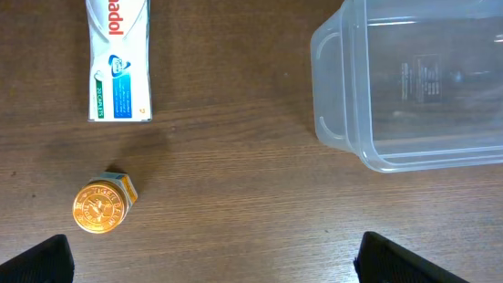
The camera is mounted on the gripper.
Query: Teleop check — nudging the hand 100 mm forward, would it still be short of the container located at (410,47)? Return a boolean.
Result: True
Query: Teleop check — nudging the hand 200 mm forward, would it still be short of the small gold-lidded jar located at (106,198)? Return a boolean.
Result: False
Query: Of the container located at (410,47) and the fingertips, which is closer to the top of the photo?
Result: The container located at (410,47)
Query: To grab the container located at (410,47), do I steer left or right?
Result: Right
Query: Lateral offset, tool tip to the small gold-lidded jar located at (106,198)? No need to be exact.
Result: 3 in left
